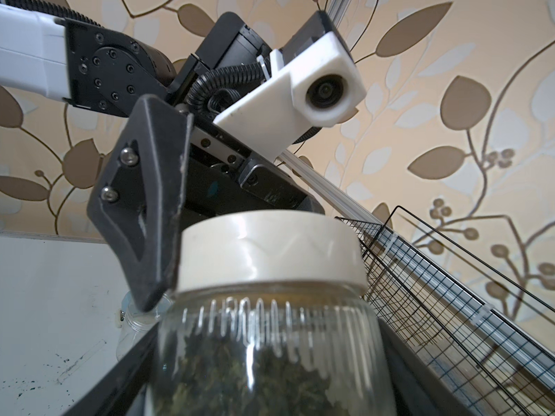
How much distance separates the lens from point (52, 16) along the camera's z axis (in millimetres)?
159

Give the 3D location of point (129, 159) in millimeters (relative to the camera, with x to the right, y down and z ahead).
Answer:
(-66, -20, 100)

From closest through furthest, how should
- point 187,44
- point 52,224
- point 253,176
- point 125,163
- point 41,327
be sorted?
point 125,163 → point 253,176 → point 41,327 → point 187,44 → point 52,224

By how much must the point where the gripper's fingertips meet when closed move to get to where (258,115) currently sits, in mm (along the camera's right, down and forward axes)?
(-7, -103, 47)

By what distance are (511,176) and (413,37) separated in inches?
13.88

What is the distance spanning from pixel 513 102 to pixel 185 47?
2.262 feet

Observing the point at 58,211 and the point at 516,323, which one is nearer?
the point at 516,323

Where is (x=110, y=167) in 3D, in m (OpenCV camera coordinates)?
(-0.079, -0.018, 0.105)

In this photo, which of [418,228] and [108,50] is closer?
[108,50]

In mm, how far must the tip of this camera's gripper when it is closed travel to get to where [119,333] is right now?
553

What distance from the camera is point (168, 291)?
0.078 meters

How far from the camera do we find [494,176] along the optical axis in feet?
1.272

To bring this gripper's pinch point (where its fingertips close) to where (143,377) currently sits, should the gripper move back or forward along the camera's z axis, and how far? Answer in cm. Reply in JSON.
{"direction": "back", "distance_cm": 1.9}

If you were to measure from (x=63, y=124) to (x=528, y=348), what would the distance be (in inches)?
37.13

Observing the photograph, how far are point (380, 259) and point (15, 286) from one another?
75.9cm

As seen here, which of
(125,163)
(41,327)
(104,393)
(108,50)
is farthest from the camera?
(41,327)

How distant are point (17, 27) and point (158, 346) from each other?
0.235 metres

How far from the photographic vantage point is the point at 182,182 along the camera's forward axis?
9.0cm

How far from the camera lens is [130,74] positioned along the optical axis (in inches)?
7.11

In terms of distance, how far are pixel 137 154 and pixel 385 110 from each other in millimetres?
580

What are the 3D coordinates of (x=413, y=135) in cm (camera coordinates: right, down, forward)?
(27.8, -13.9, 49.3)

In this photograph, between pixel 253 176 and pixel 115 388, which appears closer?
pixel 115 388

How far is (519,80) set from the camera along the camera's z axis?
1.263ft

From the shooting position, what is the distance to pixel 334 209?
1.993ft

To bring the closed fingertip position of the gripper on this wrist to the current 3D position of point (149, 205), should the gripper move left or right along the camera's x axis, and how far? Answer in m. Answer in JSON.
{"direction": "left", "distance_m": 0.043}

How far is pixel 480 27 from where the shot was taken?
438 millimetres

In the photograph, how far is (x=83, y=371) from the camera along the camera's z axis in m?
0.406
